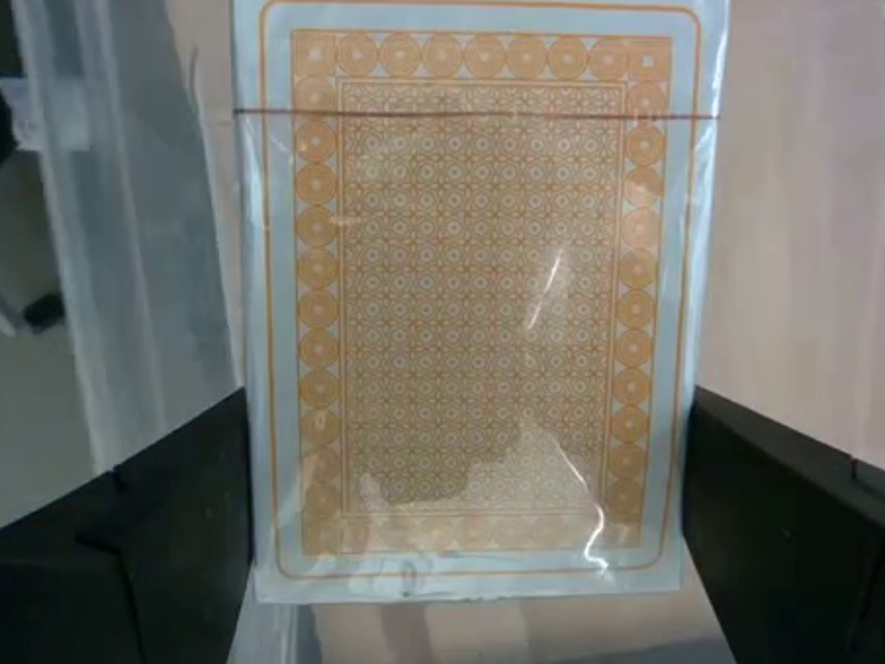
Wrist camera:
According to the camera on the gripper, do we move up or down to point at the orange-backed playing card? Answer: up
Work out how far the orange-backed playing card is from the camera's viewpoint. Report lengths in inches. Number only. Answer: 3.4
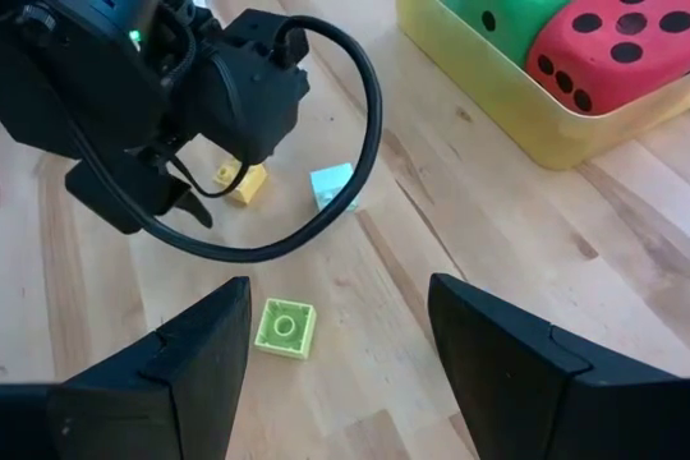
According to the camera on the gripper, do we move up or down to point at the pale green block at (285,327)? Answer: down
Work out how far the pale green block at (285,327) is from the camera's viewpoint. Report lengths in inches. Number only. Answer: 10.7
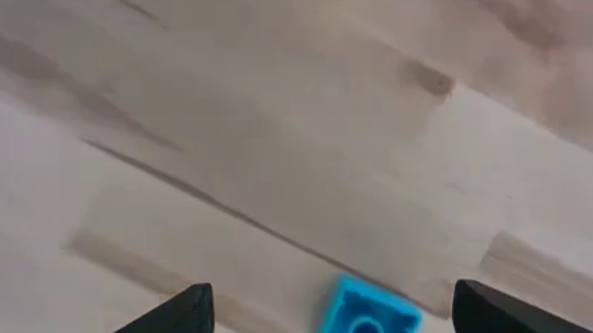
According to the camera on the gripper, do we move up or down to point at the small blue block at (366,332)? Answer: down
Work out how far the small blue block at (366,332) is from the camera's viewpoint. Report lengths in inches. Number only. Answer: 6.7
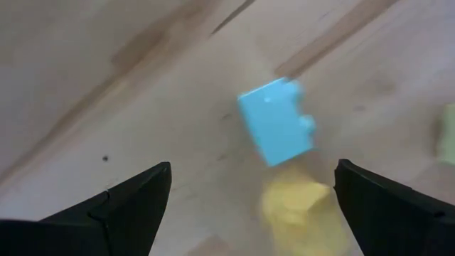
According to the camera on the gripper, do we move up or down to point at the yellow block at (293,203)? Answer: down
Work out how far the blue block at (277,121) is from the camera's viewpoint. Report lengths in inches. Number only. Answer: 3.7
